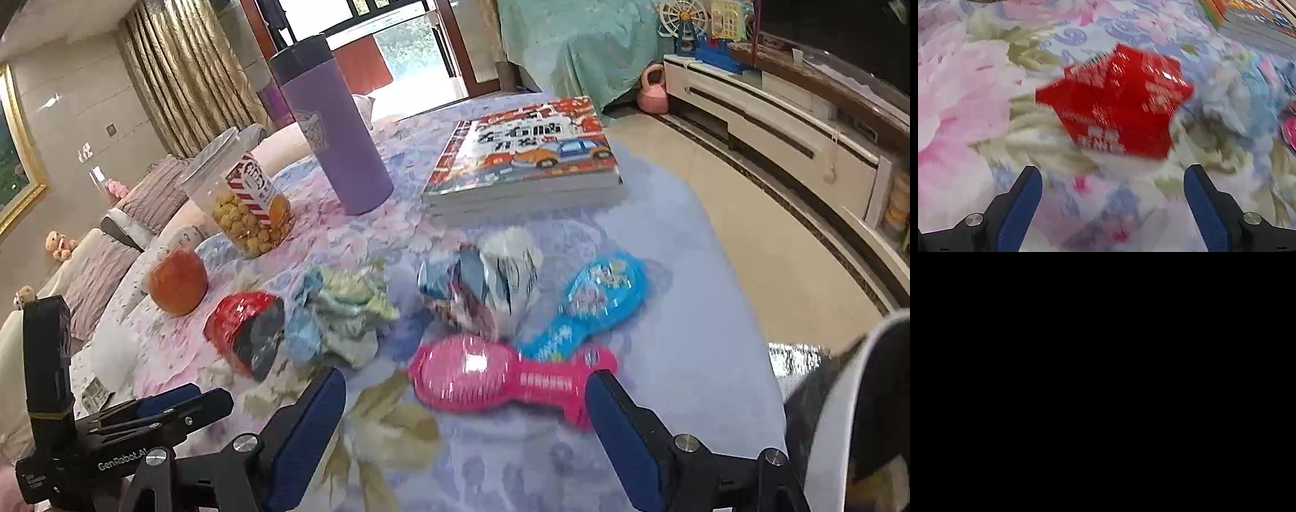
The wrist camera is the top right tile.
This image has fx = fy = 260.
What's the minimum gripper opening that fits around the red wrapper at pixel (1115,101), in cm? Roughly 6.3 centimeters.
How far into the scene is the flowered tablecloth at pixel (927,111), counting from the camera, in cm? The flowered tablecloth at pixel (927,111) sits about 14.9 centimeters away.
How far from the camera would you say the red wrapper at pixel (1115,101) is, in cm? Depth: 12.7 centimeters.
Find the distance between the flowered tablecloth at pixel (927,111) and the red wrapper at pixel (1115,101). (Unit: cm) Around 13.5 centimeters.
